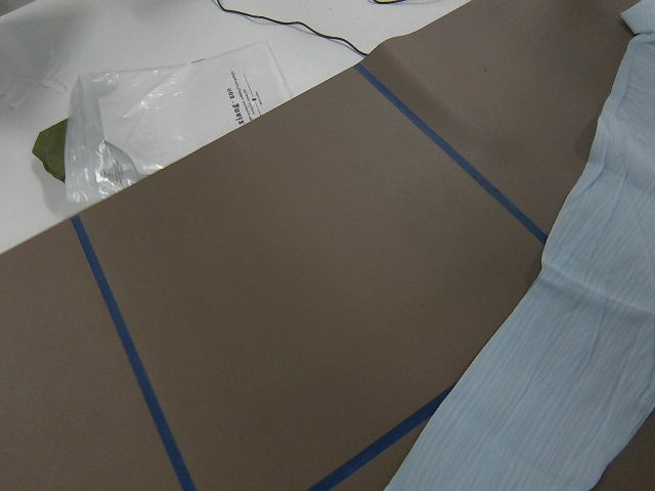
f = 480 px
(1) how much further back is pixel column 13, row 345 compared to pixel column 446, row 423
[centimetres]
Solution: Approximately 8 cm.
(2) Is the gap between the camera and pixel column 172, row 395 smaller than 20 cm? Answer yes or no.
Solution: no
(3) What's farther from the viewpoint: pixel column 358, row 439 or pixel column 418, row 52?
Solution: Pixel column 418, row 52 is deeper.
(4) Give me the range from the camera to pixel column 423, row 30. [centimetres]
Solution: Maybe 65 cm.
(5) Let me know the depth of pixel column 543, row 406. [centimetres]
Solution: Estimated at 41 cm.
